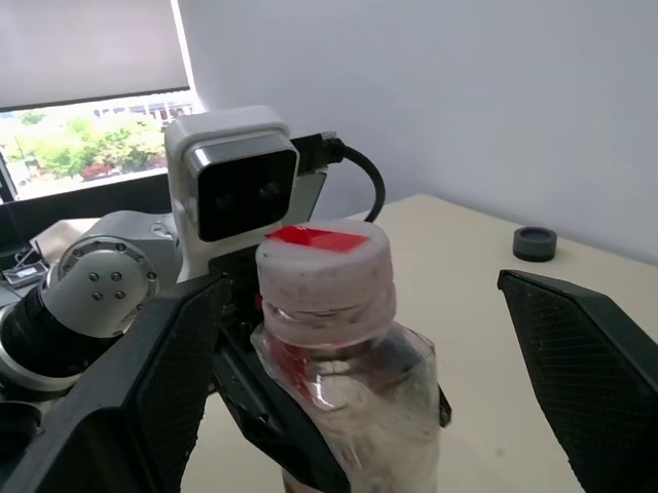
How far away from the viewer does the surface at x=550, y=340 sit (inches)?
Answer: 3.2 inches
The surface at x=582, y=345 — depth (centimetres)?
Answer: 7.2 centimetres
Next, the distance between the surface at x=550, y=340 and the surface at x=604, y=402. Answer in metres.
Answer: 0.017 metres
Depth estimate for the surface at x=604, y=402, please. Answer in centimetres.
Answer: 6.6 centimetres
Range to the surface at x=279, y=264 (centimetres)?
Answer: 9.6 centimetres
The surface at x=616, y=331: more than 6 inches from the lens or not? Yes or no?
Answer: no
